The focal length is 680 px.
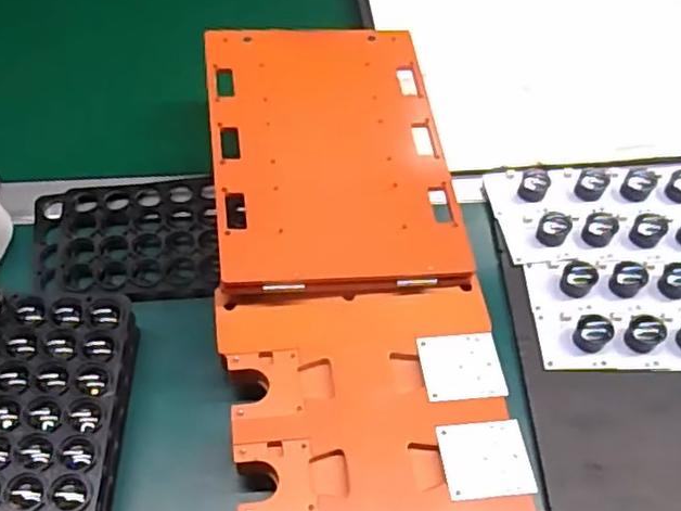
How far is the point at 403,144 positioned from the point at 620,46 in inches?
10.69

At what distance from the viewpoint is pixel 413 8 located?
0.668 metres

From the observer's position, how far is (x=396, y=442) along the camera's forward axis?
14.75 inches

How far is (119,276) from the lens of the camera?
0.467 metres

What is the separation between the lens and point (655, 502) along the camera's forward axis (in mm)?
394

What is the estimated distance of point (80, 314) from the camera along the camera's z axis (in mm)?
409

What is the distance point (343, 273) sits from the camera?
1.410ft

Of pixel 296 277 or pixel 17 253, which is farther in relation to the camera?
pixel 17 253

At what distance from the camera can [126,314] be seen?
41.2 cm

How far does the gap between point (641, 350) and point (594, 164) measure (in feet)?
0.571

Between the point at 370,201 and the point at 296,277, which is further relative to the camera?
the point at 370,201

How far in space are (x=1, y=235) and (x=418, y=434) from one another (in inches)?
12.29

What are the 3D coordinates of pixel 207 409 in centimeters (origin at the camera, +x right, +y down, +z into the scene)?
(-8.8, 10.2, 42.9)

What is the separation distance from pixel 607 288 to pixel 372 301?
0.169 meters

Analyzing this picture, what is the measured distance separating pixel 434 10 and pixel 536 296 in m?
0.312

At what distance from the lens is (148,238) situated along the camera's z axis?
0.488 metres

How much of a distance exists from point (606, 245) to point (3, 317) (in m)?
0.410

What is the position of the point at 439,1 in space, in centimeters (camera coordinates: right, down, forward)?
(8.5, -22.0, 67.8)

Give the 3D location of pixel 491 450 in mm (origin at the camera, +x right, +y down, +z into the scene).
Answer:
(84, 110, 374)

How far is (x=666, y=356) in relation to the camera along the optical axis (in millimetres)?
451
